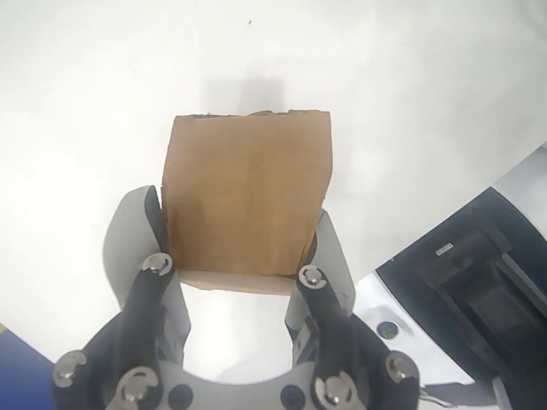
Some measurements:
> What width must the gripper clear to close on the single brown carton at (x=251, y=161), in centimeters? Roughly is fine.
The single brown carton at (x=251, y=161): about 7 centimeters.
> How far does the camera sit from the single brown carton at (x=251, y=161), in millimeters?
Approximately 113 millimeters.
